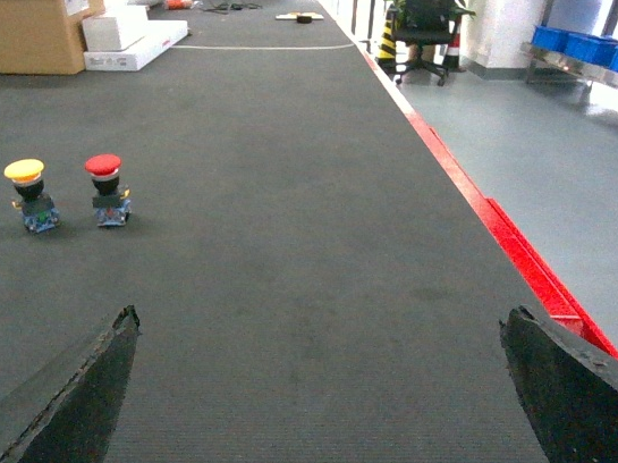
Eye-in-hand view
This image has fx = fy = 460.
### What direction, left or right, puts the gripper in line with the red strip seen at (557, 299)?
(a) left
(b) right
(b) right

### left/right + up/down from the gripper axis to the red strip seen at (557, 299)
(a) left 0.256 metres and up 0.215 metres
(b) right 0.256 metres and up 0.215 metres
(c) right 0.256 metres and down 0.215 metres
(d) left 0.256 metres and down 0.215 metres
(c) right 0.256 metres and down 0.215 metres

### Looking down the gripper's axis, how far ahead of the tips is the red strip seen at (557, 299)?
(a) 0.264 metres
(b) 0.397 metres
(a) 0.264 metres

